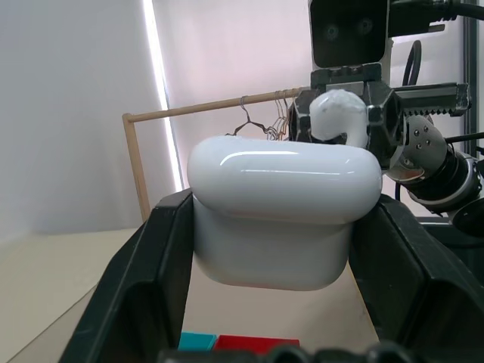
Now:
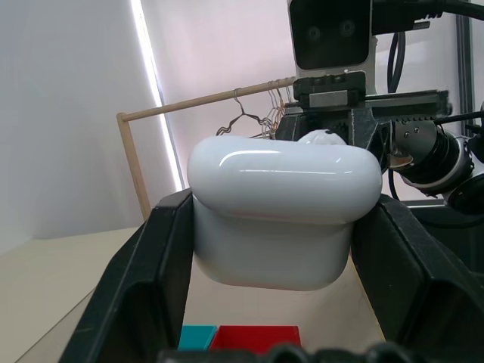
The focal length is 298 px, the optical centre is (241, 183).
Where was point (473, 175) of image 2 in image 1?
[480, 196]
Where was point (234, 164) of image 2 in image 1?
moved
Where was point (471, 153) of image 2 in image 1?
[479, 174]
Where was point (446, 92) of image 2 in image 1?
moved
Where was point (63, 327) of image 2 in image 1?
[61, 326]
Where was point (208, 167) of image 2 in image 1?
moved
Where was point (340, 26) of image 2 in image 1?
moved
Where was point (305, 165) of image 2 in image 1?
moved
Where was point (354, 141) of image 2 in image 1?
hidden
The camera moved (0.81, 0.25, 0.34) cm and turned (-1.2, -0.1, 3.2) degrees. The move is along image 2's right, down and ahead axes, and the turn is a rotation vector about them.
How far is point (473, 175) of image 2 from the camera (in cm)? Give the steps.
Same point in image 1: (480, 196)
Lens distortion: too large to triangulate
Depth ~ 28.1 cm
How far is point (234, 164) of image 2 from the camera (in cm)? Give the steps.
Same point in image 1: it moved, so can't triangulate
Depth ~ 7.4 cm
